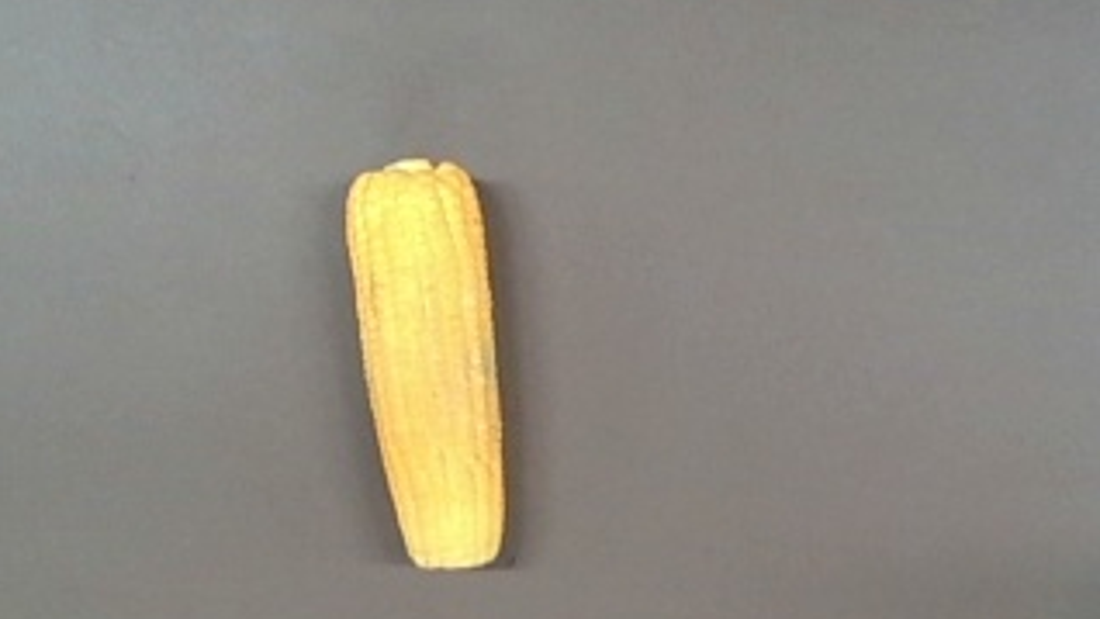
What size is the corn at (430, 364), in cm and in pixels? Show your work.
Physical size ≈ 15.5 cm
Opposite edges: (405, 160), (456, 565)
Size in the image = sqrt((456 - 405)^2 + (565 - 160)^2) = 408 px
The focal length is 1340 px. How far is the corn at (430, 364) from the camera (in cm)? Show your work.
Distance = focal length * physical size / size in the image = 1340 * 15.5 / 408 = 50.9 cm
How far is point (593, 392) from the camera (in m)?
0.54
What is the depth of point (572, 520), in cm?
55.2
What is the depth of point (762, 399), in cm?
54.3
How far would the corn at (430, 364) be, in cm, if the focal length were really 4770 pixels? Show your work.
Distance = focal length * physical size / size in the image = 4770 * 15.5 / 408 = 181.2 cm
